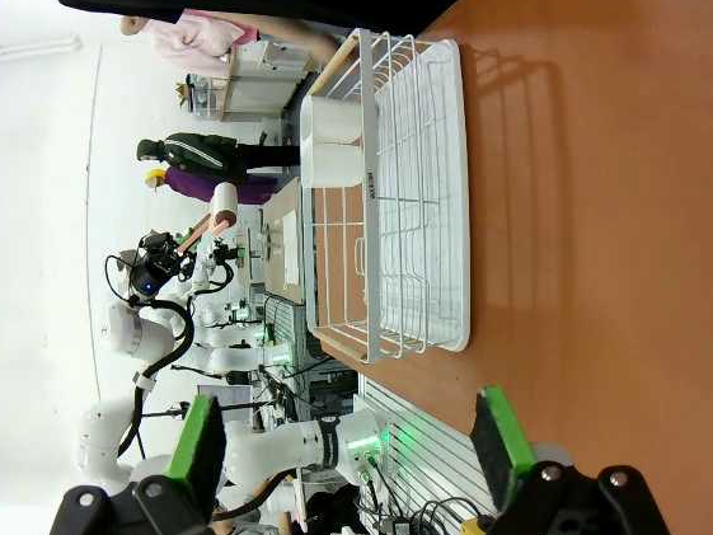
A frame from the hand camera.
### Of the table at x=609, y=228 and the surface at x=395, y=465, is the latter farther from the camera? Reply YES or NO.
YES

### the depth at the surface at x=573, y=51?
about 39.1 centimetres

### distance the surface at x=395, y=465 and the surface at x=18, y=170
about 379.5 centimetres

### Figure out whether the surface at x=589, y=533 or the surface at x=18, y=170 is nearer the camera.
the surface at x=589, y=533

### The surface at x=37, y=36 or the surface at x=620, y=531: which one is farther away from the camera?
the surface at x=37, y=36

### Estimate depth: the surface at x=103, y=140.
about 332.7 centimetres

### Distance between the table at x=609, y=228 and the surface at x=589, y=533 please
about 33.0 centimetres

